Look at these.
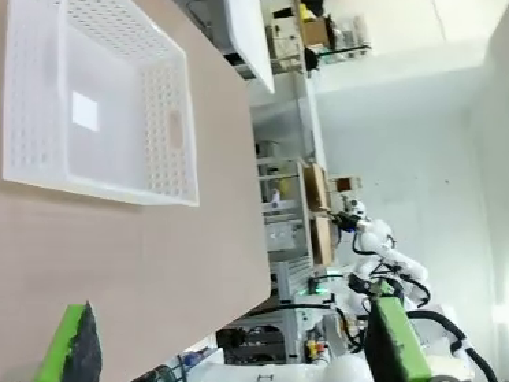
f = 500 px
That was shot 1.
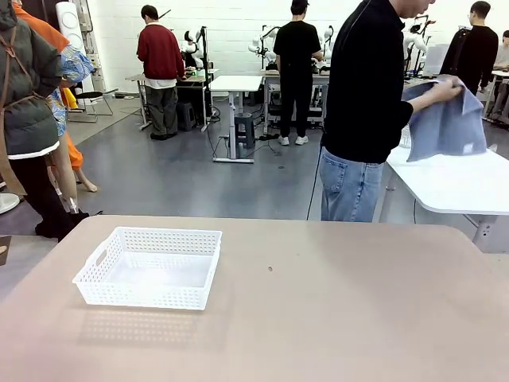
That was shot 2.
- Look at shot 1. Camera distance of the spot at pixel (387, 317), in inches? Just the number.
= 5
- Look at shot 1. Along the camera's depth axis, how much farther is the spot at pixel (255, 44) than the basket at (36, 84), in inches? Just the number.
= 51
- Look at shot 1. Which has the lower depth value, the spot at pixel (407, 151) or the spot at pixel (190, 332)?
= spot at pixel (190, 332)
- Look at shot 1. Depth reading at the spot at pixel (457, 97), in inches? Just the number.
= 176
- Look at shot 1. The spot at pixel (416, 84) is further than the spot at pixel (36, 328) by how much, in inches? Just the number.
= 154
